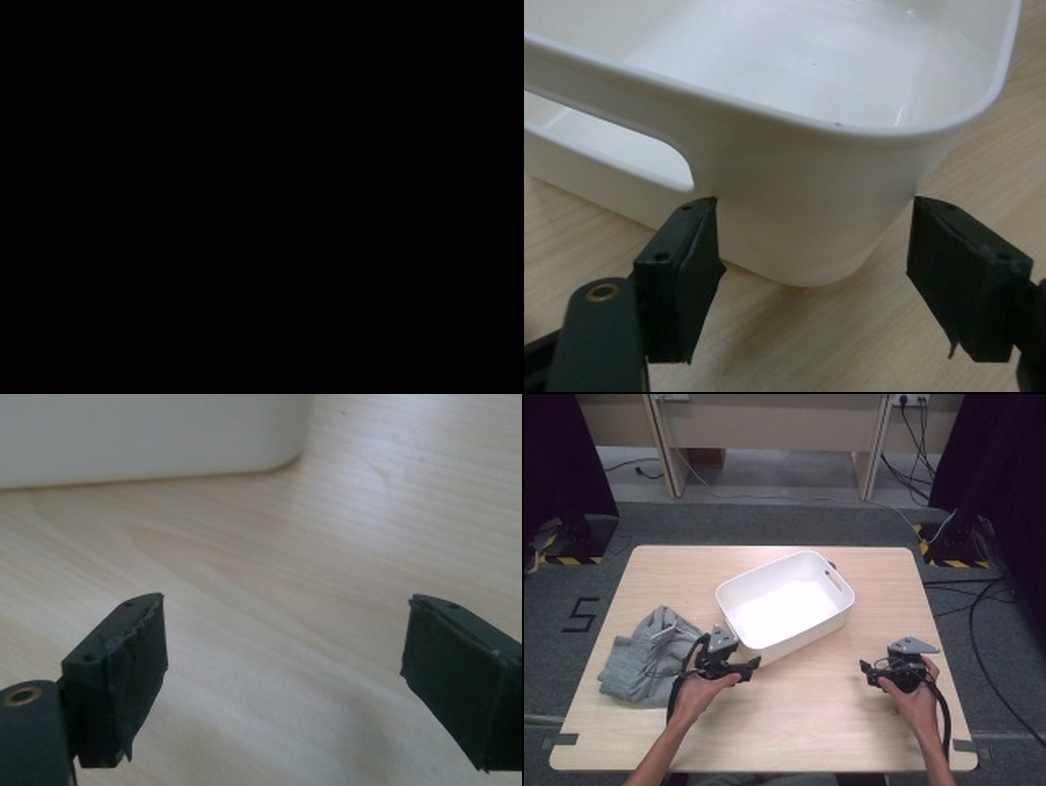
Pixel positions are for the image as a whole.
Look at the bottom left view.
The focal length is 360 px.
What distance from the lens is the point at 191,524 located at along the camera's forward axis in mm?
178

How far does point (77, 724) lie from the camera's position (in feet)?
0.220

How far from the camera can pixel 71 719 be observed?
0.215 ft

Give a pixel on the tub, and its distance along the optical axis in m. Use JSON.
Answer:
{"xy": [103, 435], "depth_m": 0.181}

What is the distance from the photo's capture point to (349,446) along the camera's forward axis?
212 mm

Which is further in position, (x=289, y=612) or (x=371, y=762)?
(x=289, y=612)

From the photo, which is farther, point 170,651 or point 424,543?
point 424,543

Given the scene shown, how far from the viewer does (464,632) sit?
0.073 meters

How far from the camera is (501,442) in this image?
0.212 metres

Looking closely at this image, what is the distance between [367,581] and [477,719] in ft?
0.304

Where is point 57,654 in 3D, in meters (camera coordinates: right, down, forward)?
(-0.081, 0.026, 0.138)

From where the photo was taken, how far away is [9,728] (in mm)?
56

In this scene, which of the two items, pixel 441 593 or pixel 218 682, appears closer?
pixel 218 682

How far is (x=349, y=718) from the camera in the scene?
0.124m

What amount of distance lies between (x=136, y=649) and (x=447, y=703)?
2.74 inches

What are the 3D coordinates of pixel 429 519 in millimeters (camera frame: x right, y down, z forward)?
(84, -35, 177)

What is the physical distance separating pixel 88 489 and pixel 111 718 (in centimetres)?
16.4

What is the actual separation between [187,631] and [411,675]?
0.285 feet
